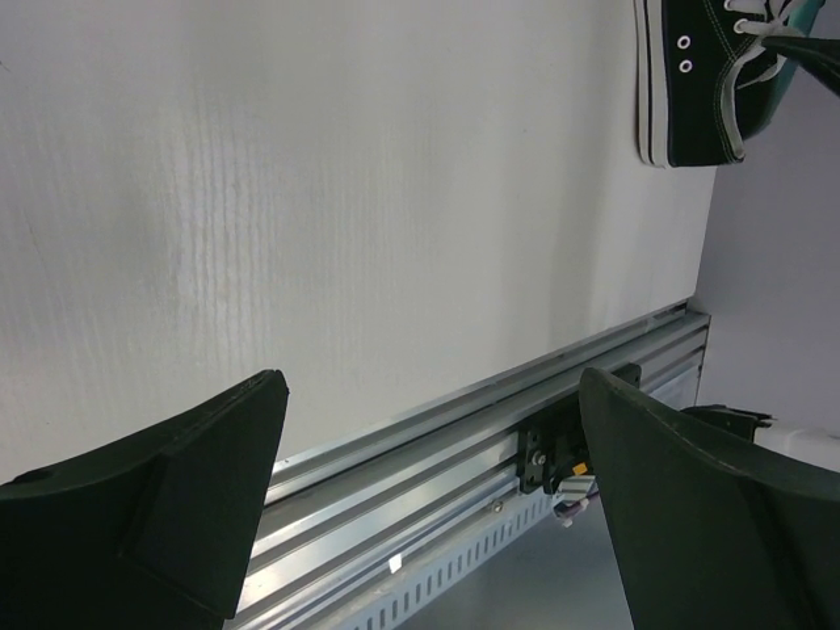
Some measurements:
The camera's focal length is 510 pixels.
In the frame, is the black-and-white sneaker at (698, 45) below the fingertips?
No.

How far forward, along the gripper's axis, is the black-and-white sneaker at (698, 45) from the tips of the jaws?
Around 32.5 cm to go.

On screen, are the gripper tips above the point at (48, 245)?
No.

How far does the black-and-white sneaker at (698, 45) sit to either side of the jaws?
Looks like 20.2 cm right.

